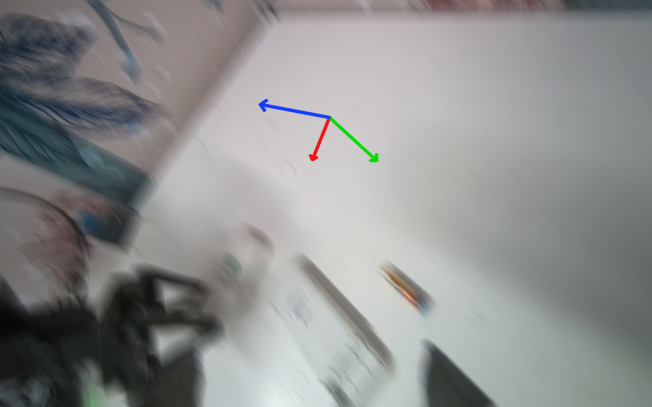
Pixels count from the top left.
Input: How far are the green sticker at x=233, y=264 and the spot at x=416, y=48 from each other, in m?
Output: 0.35
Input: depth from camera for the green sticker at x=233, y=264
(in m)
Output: 0.33
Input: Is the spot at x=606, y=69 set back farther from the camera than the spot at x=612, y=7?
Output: No.
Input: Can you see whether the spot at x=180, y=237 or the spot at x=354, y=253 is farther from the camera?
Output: spot at x=180, y=237
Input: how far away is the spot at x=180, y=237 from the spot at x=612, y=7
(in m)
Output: 0.59
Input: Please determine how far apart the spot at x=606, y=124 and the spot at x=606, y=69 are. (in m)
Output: 0.05
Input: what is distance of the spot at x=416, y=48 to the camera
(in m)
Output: 0.35
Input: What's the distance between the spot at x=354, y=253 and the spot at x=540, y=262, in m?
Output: 0.15
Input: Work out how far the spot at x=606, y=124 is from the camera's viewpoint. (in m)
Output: 0.23
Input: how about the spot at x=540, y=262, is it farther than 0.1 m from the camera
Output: Yes.
